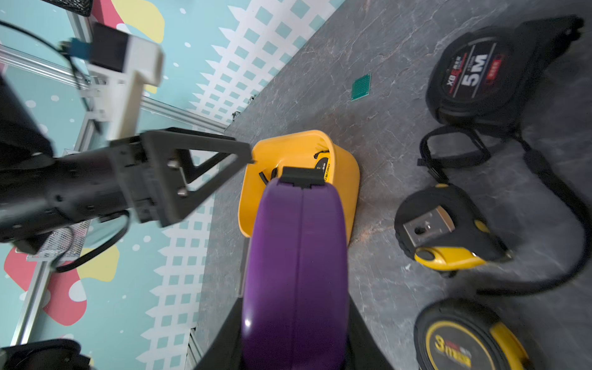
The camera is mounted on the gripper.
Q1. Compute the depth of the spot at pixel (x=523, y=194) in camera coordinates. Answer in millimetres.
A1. ~157 mm.

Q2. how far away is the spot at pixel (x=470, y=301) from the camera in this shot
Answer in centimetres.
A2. ~15.9 cm.

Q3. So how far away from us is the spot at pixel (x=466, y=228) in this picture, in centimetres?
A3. ~15.5 cm.

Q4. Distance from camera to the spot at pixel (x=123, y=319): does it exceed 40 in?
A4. No.

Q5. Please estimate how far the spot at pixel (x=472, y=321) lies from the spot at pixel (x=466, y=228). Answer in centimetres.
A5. ~5.6 cm.

